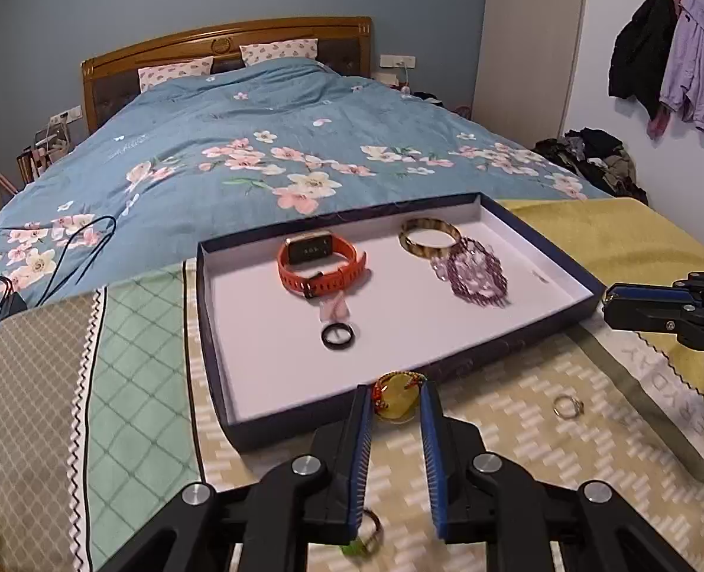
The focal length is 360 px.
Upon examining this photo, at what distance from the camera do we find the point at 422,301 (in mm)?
281

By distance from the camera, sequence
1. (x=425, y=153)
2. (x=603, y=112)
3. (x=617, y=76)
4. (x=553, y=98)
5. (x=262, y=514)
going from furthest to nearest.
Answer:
(x=553, y=98) → (x=603, y=112) → (x=617, y=76) → (x=425, y=153) → (x=262, y=514)

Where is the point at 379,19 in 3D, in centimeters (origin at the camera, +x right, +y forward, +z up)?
(11.9, 190.4, 173.3)

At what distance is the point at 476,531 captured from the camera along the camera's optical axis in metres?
0.061

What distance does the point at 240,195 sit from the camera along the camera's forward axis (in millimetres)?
541

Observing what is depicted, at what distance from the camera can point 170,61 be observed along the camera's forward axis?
5.276ft

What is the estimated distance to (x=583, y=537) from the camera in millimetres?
50

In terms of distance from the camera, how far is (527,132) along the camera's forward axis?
199.0cm

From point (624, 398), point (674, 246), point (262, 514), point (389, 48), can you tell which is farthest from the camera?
point (389, 48)

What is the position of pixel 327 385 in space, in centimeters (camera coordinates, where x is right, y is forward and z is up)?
(-1.6, 22.0, -6.1)

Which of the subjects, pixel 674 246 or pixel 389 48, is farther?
pixel 389 48

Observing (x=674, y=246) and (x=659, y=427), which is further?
(x=674, y=246)

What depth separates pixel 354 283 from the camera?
0.297 metres

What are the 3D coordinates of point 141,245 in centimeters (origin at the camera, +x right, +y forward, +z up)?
(-30.0, 45.3, 5.9)

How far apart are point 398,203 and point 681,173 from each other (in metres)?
1.623

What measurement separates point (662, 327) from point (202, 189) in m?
0.611

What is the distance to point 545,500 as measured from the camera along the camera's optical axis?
6.4 centimetres

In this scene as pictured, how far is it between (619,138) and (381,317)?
186.9cm

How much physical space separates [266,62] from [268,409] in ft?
6.483

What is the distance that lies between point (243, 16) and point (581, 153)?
2.023 m

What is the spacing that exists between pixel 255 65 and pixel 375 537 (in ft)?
6.679

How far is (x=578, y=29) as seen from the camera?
1.339 m
